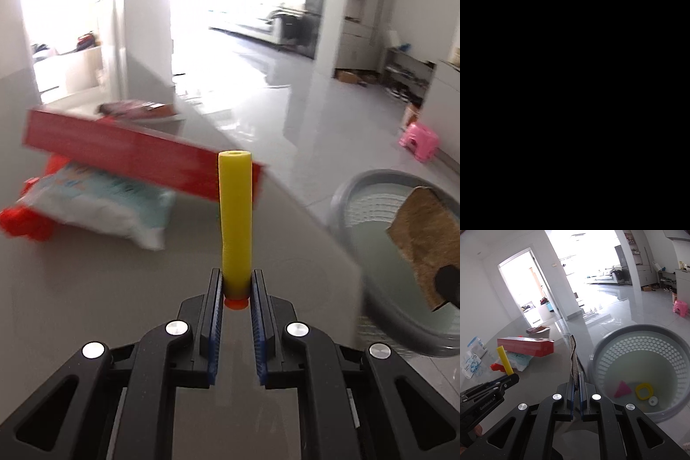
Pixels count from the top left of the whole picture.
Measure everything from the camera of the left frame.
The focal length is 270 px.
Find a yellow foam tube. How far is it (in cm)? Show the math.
Location: (234, 219)
Edges: (221, 230), (252, 230)
Apparent size = 252 − 221 = 31 px
Physical size ≈ 1.2 cm
Distance from the camera = focal length × physical size ÷ apparent size = 270 × 1.2 ÷ 31 = 10.5 cm
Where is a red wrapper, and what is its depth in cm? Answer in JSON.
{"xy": [21, 223], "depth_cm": 15.1}
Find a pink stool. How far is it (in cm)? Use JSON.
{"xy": [419, 140], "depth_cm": 179.3}
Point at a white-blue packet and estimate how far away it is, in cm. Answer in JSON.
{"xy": [105, 206], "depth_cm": 16.6}
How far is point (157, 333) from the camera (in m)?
0.073
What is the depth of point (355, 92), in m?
2.791
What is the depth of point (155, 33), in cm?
181.1
